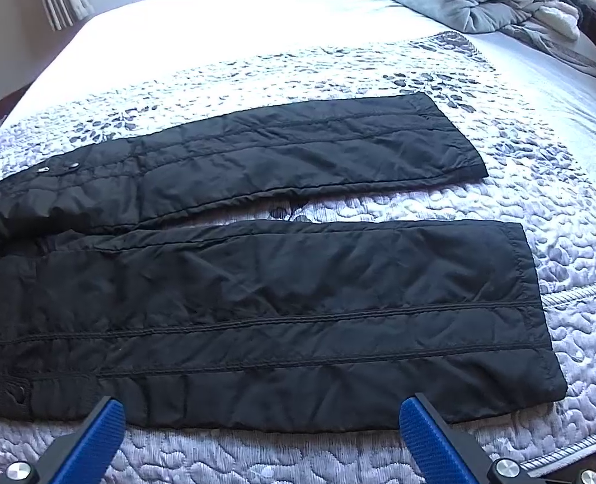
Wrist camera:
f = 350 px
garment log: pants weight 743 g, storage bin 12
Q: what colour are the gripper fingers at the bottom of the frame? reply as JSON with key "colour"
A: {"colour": "blue"}
Q: Which is more close to camera, the surface at (522, 144) or the surface at (531, 425)?
A: The surface at (531, 425)
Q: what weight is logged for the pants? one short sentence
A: The pants are logged at 743 g.
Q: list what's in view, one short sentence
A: A pair of dark pants on a patterned quilted bedspread, some rumpled grey fabric, a bit of curtain and two gripper fingers.
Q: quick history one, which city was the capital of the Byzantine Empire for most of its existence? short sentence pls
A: Constantinople was the Byzantine capital for most of the empire's existence.
Q: What is the depth value of the surface at (474, 342)?
A: Around 28.2 centimetres
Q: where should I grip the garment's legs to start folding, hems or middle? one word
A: Hems
Q: What's farther from the viewpoint: the surface at (392, 123) or the pants near (240, 304)?
A: The surface at (392, 123)
